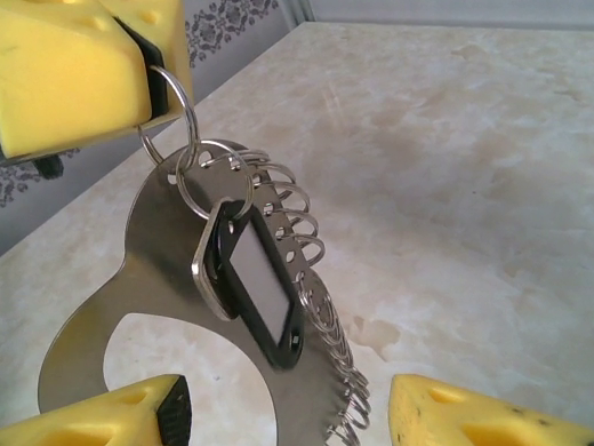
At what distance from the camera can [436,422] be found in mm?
70

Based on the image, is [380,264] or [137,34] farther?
[380,264]

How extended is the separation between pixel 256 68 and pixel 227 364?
0.546 metres

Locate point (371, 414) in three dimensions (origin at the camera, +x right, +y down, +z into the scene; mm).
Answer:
(49, 125, 292)

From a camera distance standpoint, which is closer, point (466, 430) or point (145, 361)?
point (466, 430)

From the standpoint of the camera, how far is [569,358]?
0.904 ft

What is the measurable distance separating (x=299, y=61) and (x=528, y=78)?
35.1 centimetres

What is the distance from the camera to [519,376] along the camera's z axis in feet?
0.912

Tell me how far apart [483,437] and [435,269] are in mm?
293

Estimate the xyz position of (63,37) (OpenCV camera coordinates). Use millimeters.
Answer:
(-45, -36, 85)

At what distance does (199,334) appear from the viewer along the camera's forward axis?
391mm

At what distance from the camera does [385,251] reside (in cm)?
38.4

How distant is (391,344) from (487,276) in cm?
8.8

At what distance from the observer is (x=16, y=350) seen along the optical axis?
1.522 ft

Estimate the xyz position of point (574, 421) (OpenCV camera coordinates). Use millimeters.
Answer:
(155, 111, 252)

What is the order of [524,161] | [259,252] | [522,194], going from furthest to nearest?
[524,161], [522,194], [259,252]

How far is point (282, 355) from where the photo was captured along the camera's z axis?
0.135m

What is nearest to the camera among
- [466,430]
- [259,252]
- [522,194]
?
[466,430]

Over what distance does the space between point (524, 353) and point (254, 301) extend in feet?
0.770

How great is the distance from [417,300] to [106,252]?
372mm

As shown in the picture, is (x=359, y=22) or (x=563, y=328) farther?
(x=359, y=22)

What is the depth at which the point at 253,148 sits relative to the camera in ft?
1.897

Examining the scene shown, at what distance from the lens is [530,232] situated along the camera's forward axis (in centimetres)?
34.7
